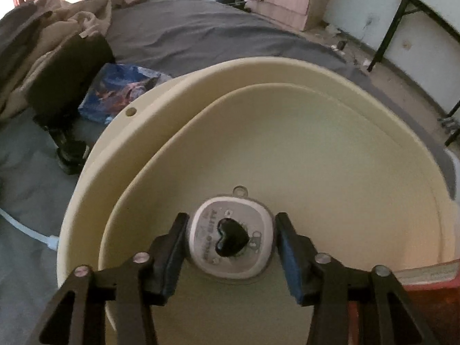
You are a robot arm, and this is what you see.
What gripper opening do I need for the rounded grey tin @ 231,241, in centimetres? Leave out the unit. 4.0
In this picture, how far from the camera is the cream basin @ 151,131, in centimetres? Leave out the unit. 11.4
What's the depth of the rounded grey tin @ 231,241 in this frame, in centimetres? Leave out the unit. 8.9
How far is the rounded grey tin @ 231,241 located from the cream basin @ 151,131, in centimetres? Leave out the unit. 7.3
